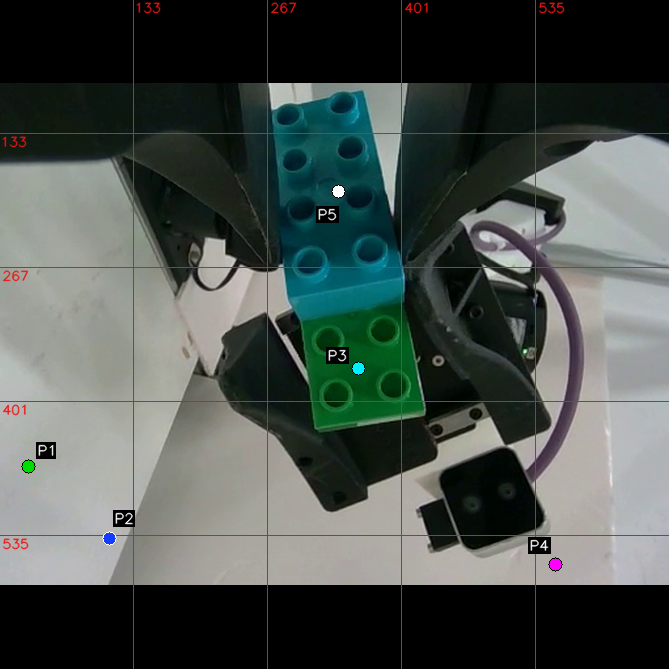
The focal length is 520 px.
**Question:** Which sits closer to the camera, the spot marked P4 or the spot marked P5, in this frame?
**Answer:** The spot marked P5 is in front.

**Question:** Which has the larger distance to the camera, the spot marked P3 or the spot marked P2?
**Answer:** The spot marked P2 is farther.

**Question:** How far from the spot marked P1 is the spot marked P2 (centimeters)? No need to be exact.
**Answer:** It comes to 19 cm.

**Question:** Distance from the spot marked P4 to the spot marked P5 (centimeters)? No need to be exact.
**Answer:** approx 61 cm

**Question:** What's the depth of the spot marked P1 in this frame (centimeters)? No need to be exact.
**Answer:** About 38 cm.

